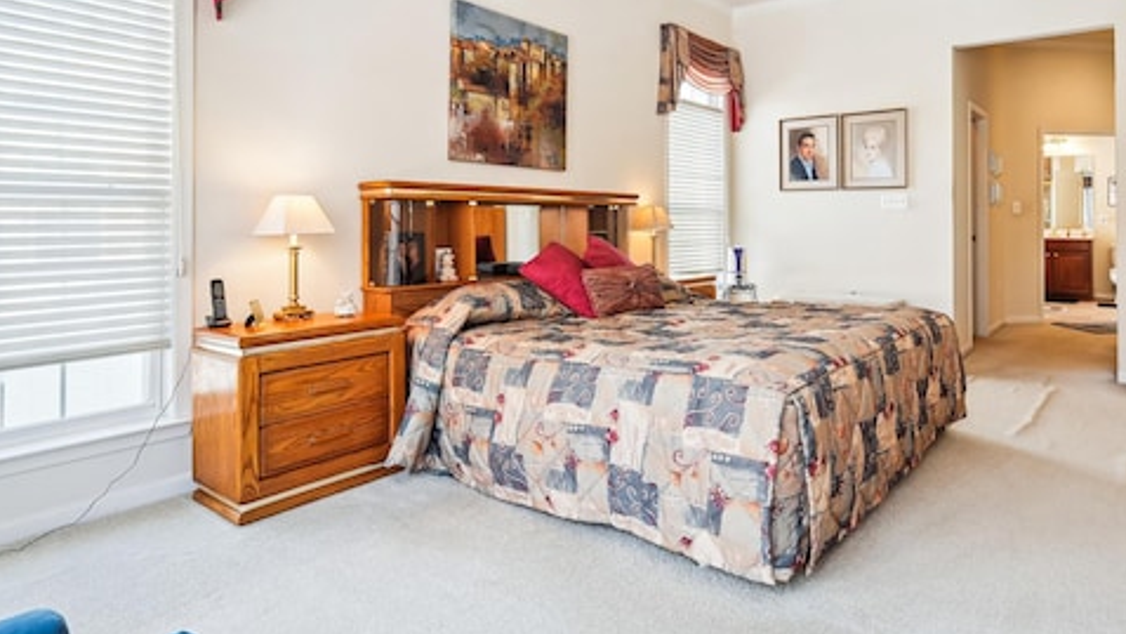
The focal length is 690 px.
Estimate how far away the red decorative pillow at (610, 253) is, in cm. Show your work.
Endpoints: (583, 258), (630, 258)
True size ≈ 28.2 cm
Apparent size = 630 − 583 = 47 px
Depth = focal length × true size ÷ apparent size = 690 × 28.2 ÷ 47 = 414.0 cm
